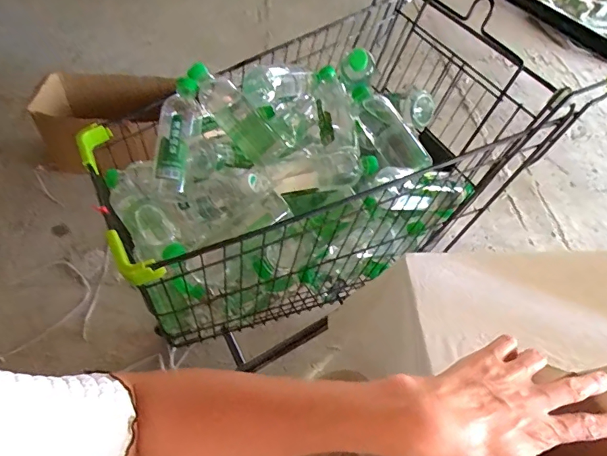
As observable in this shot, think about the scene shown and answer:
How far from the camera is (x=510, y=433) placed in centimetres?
30.2

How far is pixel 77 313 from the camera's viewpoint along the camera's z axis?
1.34 meters

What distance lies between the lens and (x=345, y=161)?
0.75m

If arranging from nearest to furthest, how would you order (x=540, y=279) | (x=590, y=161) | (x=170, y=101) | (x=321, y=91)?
(x=540, y=279), (x=170, y=101), (x=321, y=91), (x=590, y=161)

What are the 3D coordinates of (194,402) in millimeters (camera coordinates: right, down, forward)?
(-82, 131, 331)

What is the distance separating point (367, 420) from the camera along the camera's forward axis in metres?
0.30

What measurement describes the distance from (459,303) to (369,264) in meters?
0.28

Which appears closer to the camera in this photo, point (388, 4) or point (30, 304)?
point (388, 4)

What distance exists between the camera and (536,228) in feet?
5.39

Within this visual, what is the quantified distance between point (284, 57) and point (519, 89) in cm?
196.3

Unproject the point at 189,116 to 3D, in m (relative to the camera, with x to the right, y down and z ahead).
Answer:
(-0.186, -0.182, 0.719)

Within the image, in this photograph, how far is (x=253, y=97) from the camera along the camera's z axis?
75.2 centimetres

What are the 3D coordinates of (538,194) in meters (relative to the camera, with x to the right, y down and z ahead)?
(0.982, -0.141, 1.837)

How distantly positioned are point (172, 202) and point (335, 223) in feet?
0.90

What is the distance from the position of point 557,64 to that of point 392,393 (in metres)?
2.62

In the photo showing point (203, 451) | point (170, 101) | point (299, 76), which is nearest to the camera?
point (203, 451)

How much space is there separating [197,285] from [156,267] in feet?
0.36

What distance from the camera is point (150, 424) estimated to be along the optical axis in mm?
337

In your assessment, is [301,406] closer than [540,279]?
Yes

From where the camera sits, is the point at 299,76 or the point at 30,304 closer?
the point at 299,76

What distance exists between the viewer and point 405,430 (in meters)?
0.29

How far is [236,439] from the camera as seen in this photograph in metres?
0.33

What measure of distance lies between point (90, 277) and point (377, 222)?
3.690 feet
